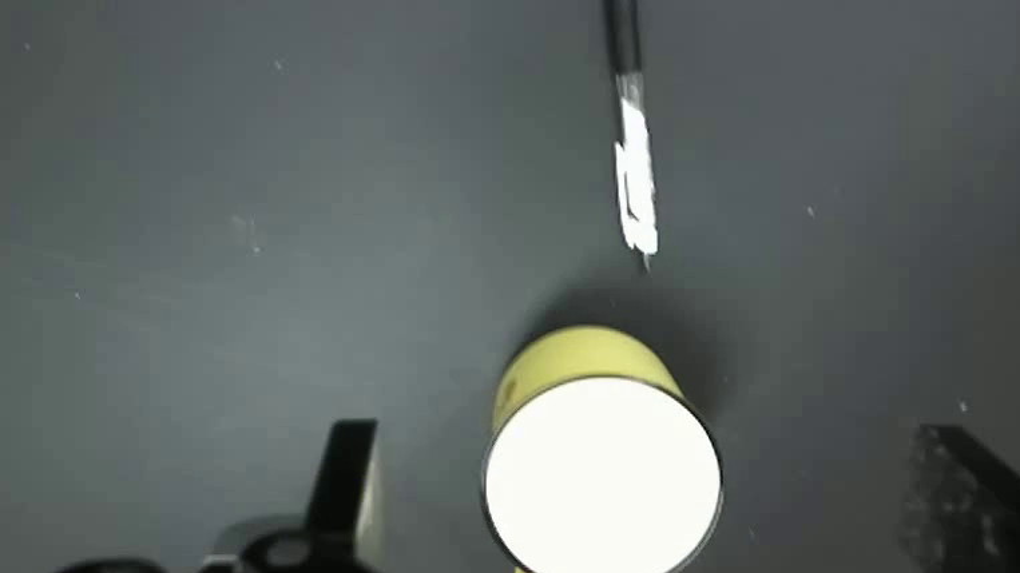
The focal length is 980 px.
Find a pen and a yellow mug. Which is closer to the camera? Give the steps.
Pen: pixel (635, 183), depth: about 43.5 cm
Yellow mug: pixel (599, 460), depth: about 38.6 cm
Compare the depths: 38.6 < 43.5
Closer: yellow mug
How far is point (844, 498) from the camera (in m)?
0.483
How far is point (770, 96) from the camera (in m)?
0.427
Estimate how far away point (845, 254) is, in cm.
44.7
